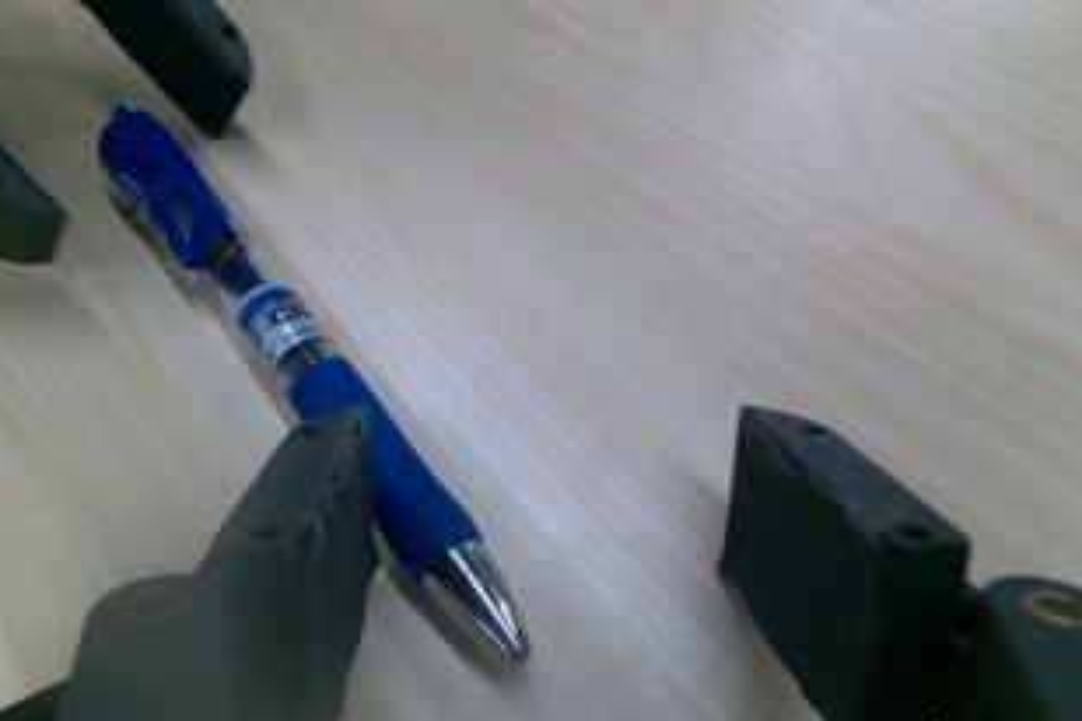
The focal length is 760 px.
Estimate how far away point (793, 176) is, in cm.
14.9
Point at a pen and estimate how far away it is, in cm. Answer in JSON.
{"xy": [428, 530], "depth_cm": 9.9}
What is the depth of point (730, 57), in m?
0.170
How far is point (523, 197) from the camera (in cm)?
15.2
